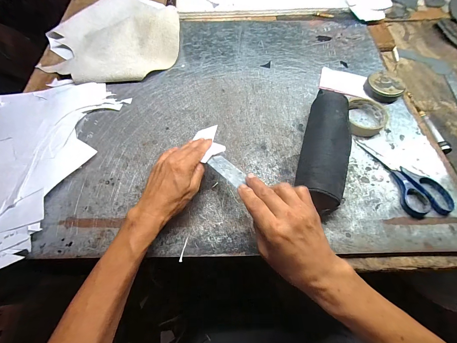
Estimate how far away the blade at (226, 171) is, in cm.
34.5
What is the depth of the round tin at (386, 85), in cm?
49.2
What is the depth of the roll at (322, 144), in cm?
39.2
